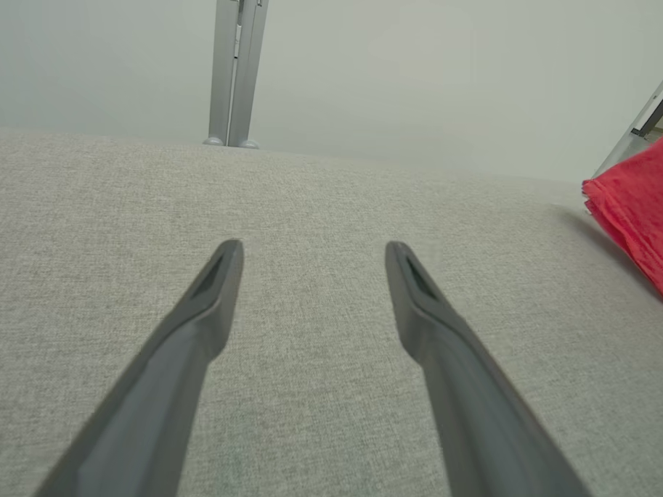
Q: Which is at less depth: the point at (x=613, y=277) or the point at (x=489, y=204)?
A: point at (x=613, y=277)
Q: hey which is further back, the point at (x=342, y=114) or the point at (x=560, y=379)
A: point at (x=342, y=114)
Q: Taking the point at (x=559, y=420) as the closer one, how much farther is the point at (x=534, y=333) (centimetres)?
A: 5
